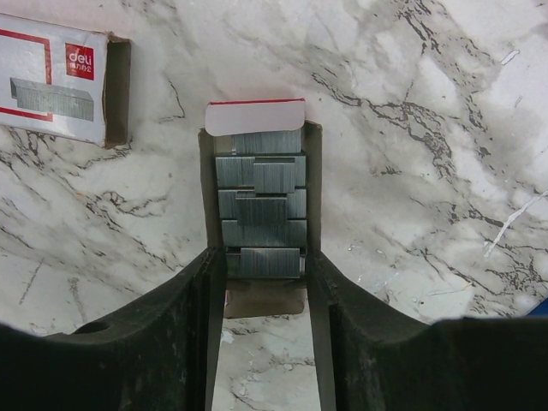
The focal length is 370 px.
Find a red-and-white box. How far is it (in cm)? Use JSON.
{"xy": [14, 72], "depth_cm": 12.2}
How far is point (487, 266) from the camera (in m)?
0.16
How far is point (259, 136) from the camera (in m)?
0.14
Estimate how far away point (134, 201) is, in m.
0.16
